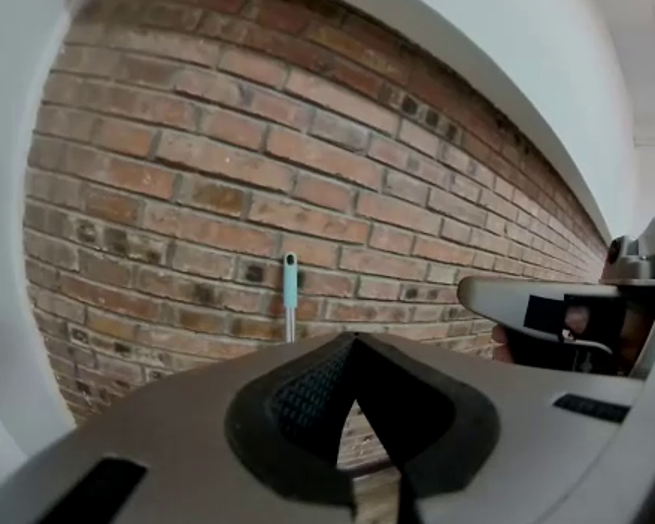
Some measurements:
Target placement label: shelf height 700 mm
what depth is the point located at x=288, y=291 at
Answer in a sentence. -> Seen from the camera, the point located at x=288, y=291 lies at a depth of 40.2 centimetres.
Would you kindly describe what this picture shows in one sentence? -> A wide-angle view past a grey and black gripper shows a brick wall with white surfaces around it, and an upright pole with a teal top in front of the bricks.
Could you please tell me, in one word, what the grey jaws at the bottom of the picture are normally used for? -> Gripping
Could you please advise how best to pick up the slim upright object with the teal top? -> Grasp it gently but firmly around the teal section and keep it upright as you lift.
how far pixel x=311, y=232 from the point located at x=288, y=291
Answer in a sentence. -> The distance separating pixel x=311, y=232 and the point located at x=288, y=291 is roughly 11.5 centimetres.
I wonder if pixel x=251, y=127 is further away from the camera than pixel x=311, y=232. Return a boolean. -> false
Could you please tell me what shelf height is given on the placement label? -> The label gives a shelf height of 700 mm.
